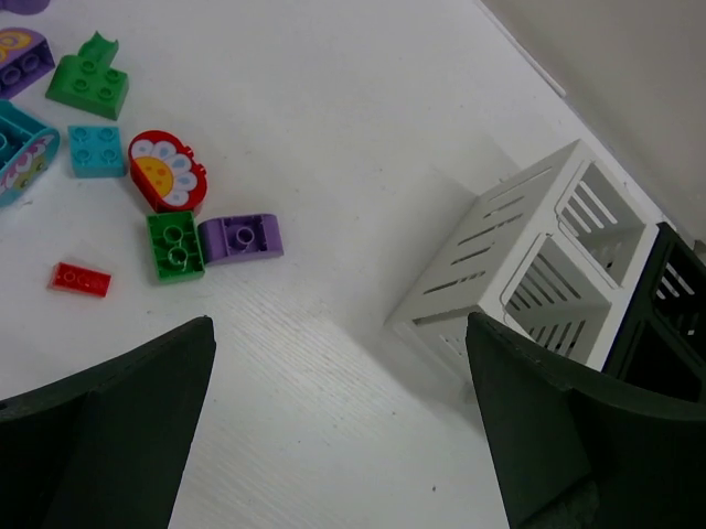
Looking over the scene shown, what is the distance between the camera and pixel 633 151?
23.73 inches

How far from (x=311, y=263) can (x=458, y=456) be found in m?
0.21

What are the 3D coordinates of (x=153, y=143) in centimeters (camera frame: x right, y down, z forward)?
(-14.2, -8.7, 30.5)

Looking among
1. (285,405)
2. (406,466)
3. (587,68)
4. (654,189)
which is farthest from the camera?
(654,189)

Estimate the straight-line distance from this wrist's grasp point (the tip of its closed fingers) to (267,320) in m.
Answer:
0.20

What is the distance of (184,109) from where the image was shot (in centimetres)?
35.2

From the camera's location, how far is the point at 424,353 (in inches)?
15.46

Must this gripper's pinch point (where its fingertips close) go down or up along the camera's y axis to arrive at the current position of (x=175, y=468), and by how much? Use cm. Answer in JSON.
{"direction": "down", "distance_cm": 3.5}

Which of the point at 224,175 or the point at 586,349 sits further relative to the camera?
the point at 224,175

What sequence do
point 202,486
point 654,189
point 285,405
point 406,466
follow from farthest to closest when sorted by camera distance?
point 654,189
point 406,466
point 285,405
point 202,486

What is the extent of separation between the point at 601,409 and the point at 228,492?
0.987ft

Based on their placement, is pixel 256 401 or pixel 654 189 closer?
pixel 256 401

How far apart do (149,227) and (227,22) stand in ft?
0.69

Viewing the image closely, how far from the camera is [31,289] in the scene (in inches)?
11.11

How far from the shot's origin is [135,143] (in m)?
0.30

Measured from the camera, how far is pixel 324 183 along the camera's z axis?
39.1cm

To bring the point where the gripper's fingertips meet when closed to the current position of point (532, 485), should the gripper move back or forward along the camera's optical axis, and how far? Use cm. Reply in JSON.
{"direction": "back", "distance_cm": 5.5}

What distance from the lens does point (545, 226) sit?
1.019ft

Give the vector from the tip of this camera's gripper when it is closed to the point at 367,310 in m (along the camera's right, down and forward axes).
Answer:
(0.016, 0.018, 0.232)

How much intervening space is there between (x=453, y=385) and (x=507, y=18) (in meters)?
0.47

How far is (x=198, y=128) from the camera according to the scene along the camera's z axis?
13.90 inches

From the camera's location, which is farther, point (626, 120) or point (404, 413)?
point (626, 120)

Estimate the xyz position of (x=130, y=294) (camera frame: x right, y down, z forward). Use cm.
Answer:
(-15.9, 1.9, 30.6)

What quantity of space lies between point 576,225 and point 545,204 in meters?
0.11

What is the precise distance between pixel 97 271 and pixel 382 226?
23.3 centimetres

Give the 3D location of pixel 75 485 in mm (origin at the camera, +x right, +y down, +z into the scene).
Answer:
(-49, 38, 75)

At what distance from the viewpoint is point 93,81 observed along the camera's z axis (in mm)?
310
